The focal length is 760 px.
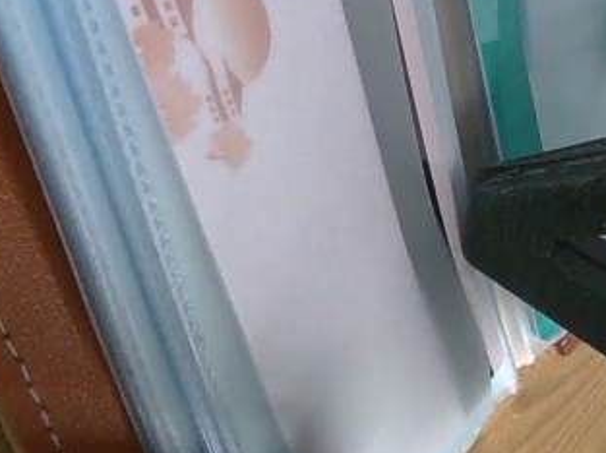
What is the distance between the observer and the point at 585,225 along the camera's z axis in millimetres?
113

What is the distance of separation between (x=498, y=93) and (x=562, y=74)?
1.8cm

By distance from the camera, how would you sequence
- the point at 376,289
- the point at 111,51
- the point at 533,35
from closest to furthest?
the point at 111,51
the point at 376,289
the point at 533,35

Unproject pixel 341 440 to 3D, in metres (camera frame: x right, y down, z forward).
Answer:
(0.005, 0.030, 0.105)

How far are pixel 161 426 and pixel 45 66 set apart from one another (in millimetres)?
42

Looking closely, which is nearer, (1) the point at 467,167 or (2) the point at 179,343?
(2) the point at 179,343

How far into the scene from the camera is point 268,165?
9.5cm

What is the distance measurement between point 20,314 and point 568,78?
0.106 metres

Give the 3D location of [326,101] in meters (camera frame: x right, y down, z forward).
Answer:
(0.003, -0.016, 0.101)

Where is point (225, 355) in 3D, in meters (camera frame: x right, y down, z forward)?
(-0.009, 0.015, 0.091)

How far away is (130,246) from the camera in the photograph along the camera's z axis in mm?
84

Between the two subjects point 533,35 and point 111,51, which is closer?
point 111,51

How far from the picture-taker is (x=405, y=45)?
0.375 ft

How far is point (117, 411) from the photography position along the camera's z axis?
0.290ft

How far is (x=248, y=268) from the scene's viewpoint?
0.305 feet

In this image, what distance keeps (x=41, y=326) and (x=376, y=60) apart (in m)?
0.058

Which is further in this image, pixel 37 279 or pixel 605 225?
pixel 605 225

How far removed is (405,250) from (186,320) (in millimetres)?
41

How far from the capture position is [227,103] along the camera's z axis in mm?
90

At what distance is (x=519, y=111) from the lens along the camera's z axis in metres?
0.134

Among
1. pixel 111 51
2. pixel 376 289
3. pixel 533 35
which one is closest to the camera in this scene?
pixel 111 51

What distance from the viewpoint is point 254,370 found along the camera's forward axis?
94 millimetres
